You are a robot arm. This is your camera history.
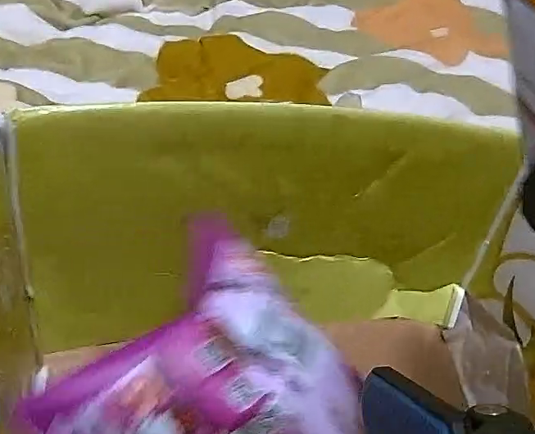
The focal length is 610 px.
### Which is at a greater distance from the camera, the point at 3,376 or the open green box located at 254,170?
The open green box located at 254,170

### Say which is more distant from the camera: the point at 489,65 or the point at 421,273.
The point at 489,65

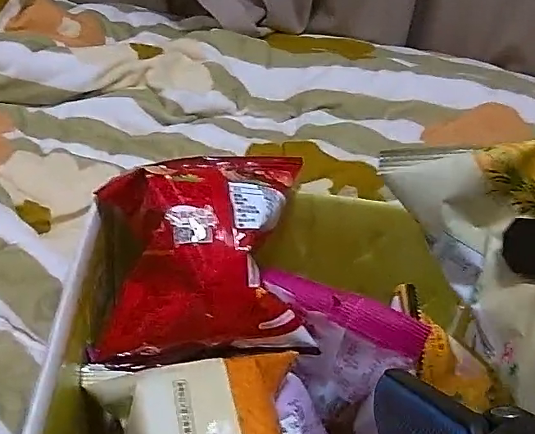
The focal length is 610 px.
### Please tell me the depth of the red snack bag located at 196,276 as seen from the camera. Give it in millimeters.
267 millimetres

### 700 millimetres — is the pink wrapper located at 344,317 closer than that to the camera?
Yes

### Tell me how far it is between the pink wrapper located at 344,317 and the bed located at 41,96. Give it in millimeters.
798 millimetres

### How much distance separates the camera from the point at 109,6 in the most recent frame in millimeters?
1287 millimetres

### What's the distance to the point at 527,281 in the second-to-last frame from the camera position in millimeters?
275 millimetres

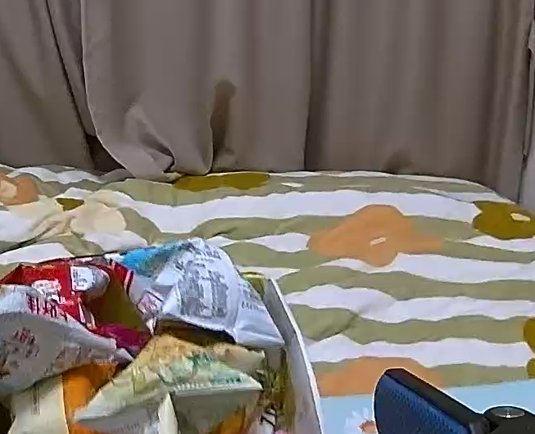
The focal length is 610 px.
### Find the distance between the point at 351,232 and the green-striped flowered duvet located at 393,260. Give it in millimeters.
120 millimetres

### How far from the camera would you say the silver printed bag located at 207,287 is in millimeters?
421 millimetres

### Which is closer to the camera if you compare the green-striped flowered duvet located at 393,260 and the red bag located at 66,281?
The red bag

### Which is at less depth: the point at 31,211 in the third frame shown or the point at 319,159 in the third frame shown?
The point at 31,211 in the third frame shown

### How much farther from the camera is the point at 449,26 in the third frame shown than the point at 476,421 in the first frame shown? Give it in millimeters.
1448 millimetres

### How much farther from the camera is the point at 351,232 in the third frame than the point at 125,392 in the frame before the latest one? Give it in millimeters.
1011 millimetres

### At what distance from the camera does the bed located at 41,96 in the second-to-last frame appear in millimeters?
945 millimetres

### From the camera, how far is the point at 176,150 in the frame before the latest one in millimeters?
891 millimetres

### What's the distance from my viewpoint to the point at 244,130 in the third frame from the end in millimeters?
235 millimetres

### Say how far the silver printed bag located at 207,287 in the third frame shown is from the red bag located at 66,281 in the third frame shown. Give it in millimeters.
122 millimetres

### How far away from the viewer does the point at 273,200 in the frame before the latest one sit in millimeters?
301 millimetres

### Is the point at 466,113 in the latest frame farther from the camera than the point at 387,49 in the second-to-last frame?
Yes

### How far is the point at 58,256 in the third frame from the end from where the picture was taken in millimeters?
238 millimetres

